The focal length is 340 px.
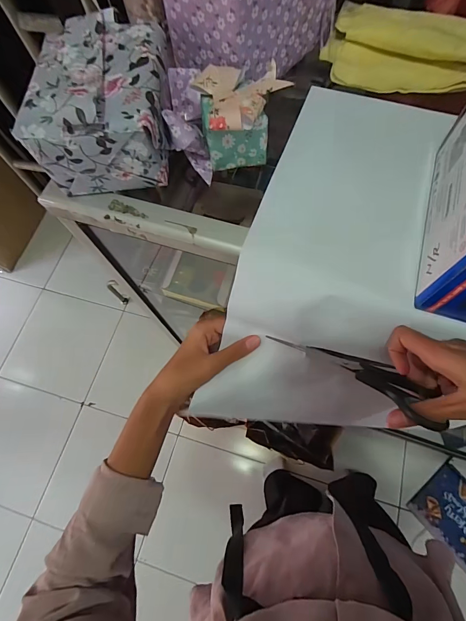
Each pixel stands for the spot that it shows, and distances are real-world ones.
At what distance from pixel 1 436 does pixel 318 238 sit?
1.468 meters

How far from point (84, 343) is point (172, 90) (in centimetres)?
134.8

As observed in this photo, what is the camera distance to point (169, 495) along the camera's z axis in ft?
4.107

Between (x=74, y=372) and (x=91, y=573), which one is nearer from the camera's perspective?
(x=91, y=573)

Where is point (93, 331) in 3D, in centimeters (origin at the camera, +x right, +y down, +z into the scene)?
(-60.9, 8.8, 151.9)

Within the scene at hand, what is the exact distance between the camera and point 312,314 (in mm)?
324

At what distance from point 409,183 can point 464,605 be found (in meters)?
1.359

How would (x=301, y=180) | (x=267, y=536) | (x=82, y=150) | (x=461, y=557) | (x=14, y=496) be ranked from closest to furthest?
(x=82, y=150)
(x=301, y=180)
(x=267, y=536)
(x=461, y=557)
(x=14, y=496)

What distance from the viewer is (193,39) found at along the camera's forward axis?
0.337 meters

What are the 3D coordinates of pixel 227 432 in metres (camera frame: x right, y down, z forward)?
(-0.016, 0.435, 1.249)

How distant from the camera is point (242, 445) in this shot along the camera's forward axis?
1246mm

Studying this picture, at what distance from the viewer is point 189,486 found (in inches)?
50.55

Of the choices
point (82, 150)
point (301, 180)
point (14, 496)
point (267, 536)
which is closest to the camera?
point (82, 150)

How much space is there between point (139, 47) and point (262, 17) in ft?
0.394

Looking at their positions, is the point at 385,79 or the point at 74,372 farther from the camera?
the point at 74,372

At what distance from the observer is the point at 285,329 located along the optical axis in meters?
0.329

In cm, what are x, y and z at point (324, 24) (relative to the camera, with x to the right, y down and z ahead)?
(11.0, -34.4, 38.9)

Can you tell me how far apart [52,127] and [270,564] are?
51.1cm

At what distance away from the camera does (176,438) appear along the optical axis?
1249 millimetres

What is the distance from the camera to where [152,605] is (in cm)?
111.6

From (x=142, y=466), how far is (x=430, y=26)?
57.3 centimetres

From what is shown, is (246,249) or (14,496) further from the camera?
(14,496)

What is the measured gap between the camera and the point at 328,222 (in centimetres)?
33.1
